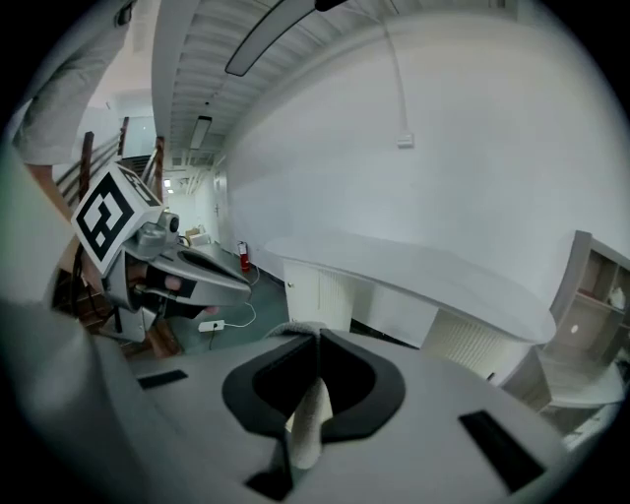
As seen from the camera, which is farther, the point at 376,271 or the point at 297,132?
the point at 297,132

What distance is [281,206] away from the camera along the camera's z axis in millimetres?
1463

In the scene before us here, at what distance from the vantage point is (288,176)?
1296mm

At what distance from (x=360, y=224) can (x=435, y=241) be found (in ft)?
1.50

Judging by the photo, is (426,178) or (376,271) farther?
(426,178)

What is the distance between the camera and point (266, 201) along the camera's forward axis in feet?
5.39

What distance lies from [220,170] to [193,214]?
449.9 centimetres

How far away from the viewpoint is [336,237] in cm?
89.4

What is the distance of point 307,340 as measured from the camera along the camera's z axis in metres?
0.09

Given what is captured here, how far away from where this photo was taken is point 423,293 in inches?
11.70

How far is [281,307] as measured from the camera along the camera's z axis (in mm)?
1411

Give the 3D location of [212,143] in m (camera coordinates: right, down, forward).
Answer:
(-2.193, -2.315, 2.256)

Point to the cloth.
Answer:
[308,423]

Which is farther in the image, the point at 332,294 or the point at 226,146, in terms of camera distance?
the point at 226,146

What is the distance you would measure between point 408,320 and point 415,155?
3.262ft

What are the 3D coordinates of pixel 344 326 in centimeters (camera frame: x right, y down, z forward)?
(14.7, 40.2, 77.6)

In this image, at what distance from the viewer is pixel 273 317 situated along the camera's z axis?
4.184 ft

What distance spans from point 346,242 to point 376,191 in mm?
372
